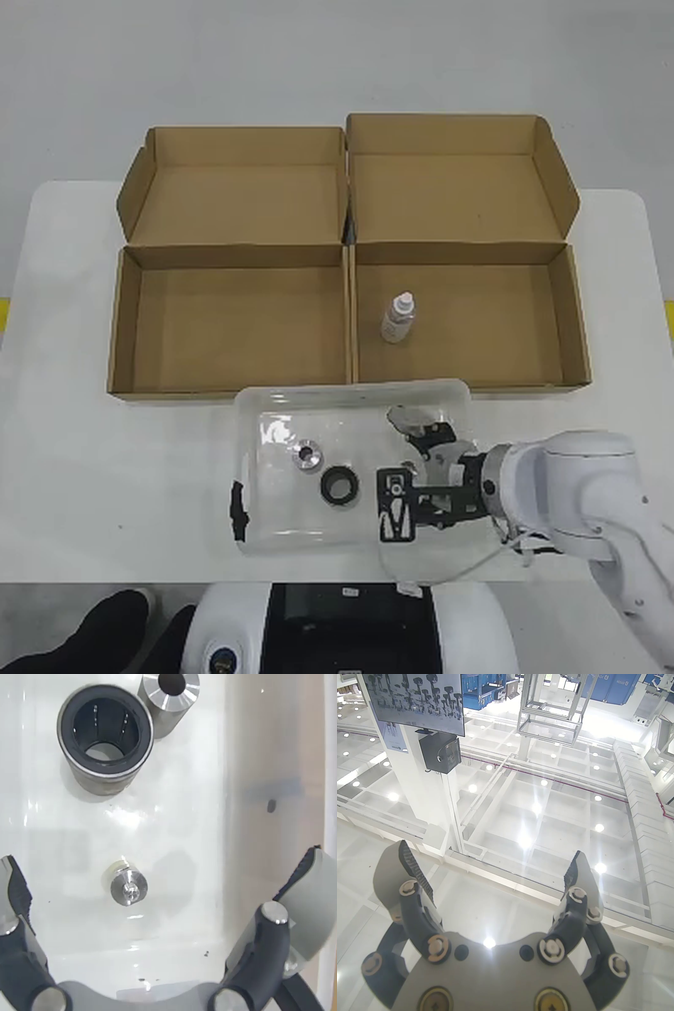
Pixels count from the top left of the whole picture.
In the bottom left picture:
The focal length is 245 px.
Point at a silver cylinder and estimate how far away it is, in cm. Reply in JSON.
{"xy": [169, 690], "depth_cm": 15.6}
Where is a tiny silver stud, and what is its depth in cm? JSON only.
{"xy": [128, 888], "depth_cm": 15.9}
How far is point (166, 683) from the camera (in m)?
0.15
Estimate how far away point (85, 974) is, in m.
0.21
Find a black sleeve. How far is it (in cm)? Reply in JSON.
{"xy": [105, 739], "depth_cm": 18.1}
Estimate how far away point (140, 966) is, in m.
0.21
